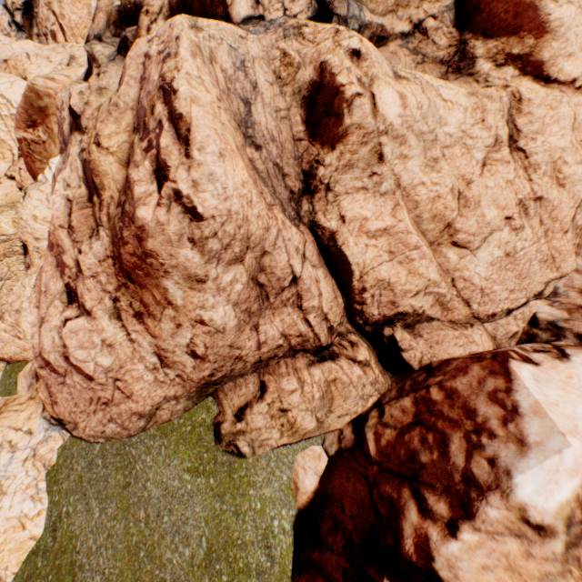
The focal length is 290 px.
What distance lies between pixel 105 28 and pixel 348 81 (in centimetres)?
666

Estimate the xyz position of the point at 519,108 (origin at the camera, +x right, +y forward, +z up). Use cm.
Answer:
(382, 486, 305)

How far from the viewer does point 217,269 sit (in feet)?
13.8

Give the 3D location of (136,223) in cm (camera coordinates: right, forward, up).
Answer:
(-212, 401, 93)

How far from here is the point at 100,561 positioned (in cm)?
496

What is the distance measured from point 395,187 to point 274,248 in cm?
233

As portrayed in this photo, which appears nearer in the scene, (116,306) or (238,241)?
(238,241)

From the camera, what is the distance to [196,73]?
154 inches

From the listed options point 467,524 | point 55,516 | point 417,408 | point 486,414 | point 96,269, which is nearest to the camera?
point 467,524

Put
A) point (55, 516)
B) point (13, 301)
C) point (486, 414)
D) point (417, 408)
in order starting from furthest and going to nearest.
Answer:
1. point (13, 301)
2. point (55, 516)
3. point (417, 408)
4. point (486, 414)

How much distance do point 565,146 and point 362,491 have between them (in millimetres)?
6491

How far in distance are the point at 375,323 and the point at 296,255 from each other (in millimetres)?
1996

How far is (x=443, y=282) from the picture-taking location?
5.16 metres

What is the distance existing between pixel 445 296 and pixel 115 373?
6.13 meters

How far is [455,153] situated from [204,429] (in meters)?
6.53

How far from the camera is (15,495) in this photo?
5.81m

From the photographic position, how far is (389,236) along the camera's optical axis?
16.2 ft

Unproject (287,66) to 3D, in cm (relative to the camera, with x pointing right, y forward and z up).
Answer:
(-5, 477, 367)

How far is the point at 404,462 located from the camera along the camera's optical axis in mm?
3891

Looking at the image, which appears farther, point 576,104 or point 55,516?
point 55,516

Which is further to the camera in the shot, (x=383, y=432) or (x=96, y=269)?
(x=96, y=269)

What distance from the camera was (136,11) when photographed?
6.62 metres

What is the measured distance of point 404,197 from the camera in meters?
4.99
